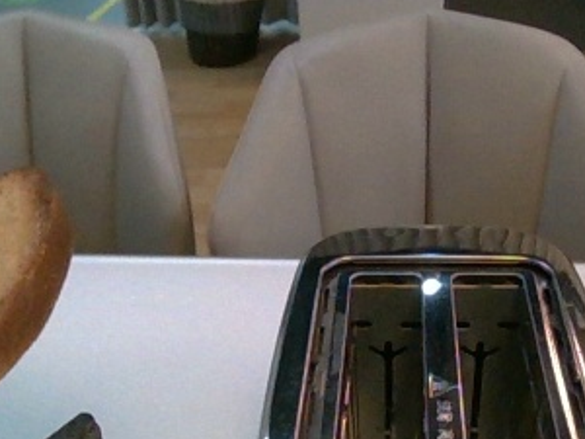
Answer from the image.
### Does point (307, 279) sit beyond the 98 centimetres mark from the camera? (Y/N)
N.

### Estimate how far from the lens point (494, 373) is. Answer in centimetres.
43.4 centimetres.

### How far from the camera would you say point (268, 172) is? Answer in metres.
0.862 metres.

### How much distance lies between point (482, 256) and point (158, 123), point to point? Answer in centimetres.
59.2 centimetres.

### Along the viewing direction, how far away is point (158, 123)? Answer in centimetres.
93.3 centimetres.

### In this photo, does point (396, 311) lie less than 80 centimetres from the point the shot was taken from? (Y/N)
Y.

